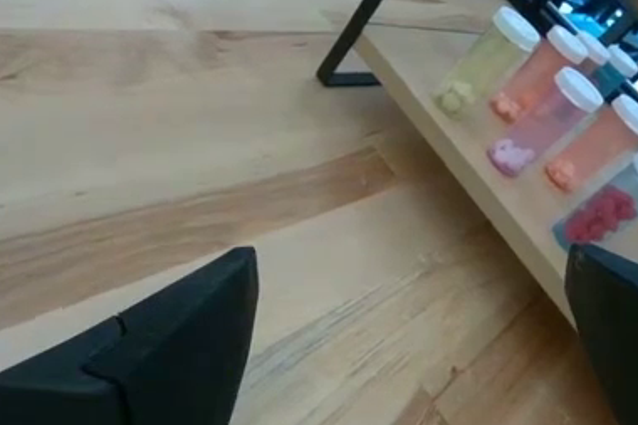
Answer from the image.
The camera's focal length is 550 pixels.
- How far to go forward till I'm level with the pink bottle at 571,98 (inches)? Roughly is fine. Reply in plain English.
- To be level with the pink bottle at 571,98, the gripper must still advance 7 in.
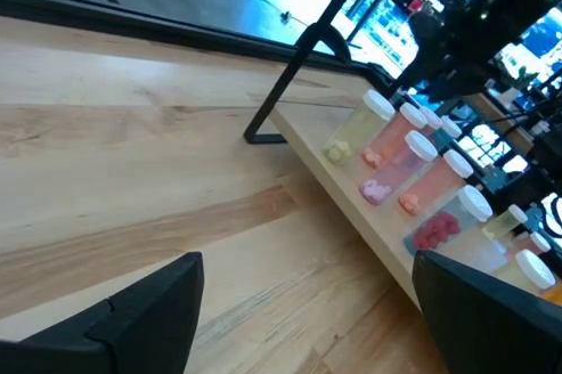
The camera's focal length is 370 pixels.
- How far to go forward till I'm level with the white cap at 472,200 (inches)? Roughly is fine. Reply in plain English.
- To be level with the white cap at 472,200, the gripper must still advance 6 in.
